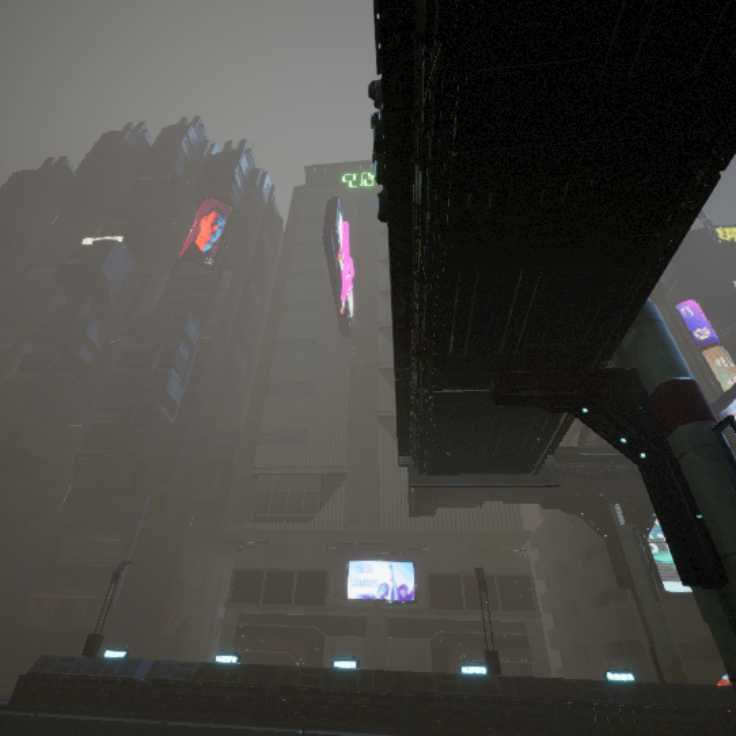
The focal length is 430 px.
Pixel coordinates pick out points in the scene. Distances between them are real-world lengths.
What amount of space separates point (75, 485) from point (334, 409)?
82.1ft

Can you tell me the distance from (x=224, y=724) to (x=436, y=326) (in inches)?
768

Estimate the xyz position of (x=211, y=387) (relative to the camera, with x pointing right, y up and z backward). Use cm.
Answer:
(-1796, -221, -4869)

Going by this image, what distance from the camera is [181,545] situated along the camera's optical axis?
130 feet

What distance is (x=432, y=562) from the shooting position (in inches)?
1383

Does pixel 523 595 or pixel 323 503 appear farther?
pixel 323 503

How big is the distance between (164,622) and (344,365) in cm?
2870

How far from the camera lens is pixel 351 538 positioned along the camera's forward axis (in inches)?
1493

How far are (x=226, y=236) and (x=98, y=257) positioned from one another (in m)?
17.6

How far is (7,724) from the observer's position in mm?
18194

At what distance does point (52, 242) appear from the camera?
65.2 metres

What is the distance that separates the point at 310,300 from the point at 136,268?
26.3m

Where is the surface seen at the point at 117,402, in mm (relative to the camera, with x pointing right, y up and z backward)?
(-25362, -3465, -42719)

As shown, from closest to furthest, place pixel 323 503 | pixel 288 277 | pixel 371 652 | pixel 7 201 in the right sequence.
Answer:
pixel 371 652 < pixel 323 503 < pixel 288 277 < pixel 7 201

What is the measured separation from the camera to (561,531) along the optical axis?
124 feet

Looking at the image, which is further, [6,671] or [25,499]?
[25,499]

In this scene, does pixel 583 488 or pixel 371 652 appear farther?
pixel 371 652

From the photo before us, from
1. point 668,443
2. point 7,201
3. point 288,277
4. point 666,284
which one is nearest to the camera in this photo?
point 668,443

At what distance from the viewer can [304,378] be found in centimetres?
4710

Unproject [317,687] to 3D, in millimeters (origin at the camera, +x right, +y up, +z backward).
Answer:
(-2270, -13959, -18909)

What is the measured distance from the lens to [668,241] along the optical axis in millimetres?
8218

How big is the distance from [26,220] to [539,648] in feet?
294

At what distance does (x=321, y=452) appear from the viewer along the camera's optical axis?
137 feet
